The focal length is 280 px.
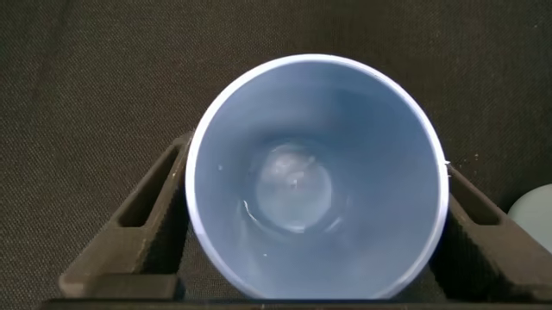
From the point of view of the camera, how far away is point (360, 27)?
0.214 metres

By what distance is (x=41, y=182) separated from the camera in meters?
0.188

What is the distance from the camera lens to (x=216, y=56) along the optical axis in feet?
0.673

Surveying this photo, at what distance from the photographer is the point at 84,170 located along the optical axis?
0.189 meters

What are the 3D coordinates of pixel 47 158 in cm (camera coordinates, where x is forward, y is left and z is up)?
(19.1, 15.4, -0.3)

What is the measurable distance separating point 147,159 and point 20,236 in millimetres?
95

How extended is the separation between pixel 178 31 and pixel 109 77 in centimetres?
6.1

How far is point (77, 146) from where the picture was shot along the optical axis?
19.2cm

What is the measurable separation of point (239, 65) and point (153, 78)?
0.063 meters

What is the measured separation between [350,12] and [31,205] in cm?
26.9

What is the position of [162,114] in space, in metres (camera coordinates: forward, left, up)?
(0.196, 0.076, 0.028)

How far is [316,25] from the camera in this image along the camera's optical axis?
0.218 m

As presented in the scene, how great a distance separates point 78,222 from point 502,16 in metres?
0.344

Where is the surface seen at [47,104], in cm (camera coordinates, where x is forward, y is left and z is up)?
(19.9, 16.1, 3.6)

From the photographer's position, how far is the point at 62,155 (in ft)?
0.628

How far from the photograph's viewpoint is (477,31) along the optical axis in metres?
0.210

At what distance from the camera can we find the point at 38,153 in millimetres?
192

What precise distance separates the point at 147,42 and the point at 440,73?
217mm
